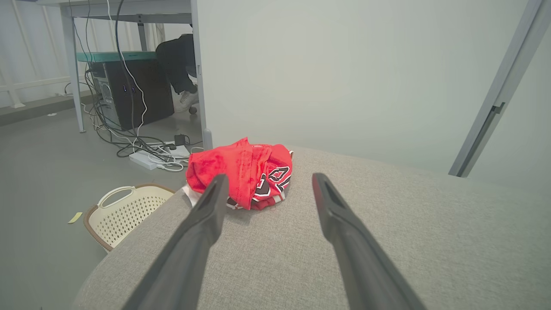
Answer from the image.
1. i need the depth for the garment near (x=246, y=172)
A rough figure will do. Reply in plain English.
Looking through the camera, the garment near (x=246, y=172) is about 308 millimeters away.
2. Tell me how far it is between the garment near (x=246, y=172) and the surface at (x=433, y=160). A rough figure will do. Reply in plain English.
A string stretched from the garment near (x=246, y=172) to the surface at (x=433, y=160) would measure 727 millimeters.
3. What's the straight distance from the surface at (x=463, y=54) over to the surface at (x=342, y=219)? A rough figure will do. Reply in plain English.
A straight line from the surface at (x=463, y=54) to the surface at (x=342, y=219) would be 786 millimeters long.
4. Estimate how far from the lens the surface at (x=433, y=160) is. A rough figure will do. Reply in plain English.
The surface at (x=433, y=160) has a depth from the camera of 724 millimeters.
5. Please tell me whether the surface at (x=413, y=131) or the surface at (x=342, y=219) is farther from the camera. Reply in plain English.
Comparing the surface at (x=413, y=131) with the surface at (x=342, y=219), the object at greater depth is the surface at (x=413, y=131).
